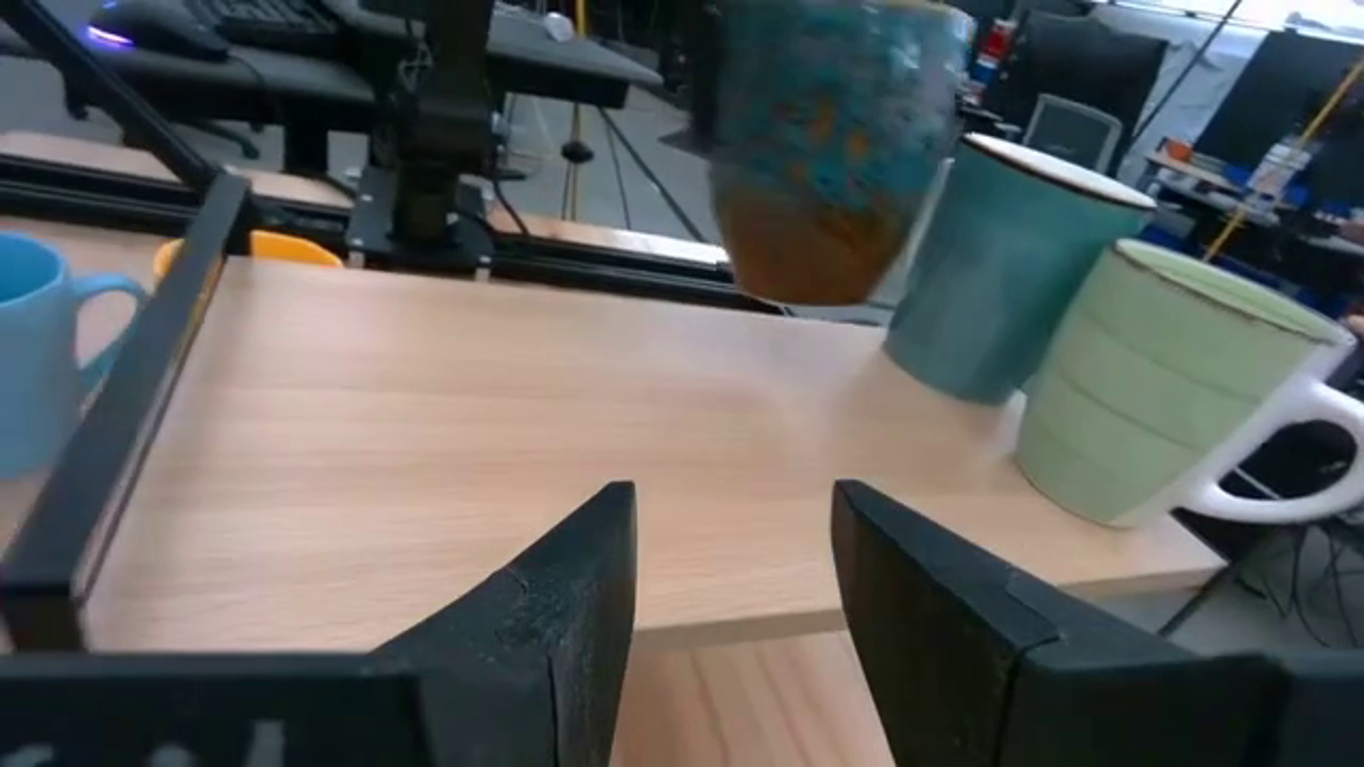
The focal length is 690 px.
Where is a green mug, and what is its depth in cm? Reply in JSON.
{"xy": [1190, 361], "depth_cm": 24.8}
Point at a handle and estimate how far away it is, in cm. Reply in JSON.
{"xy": [1318, 403], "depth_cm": 25.0}
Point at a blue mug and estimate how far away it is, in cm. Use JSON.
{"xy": [45, 382], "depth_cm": 33.0}
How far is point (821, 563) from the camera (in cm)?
22.9
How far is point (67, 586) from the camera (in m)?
0.119
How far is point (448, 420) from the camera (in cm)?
23.2
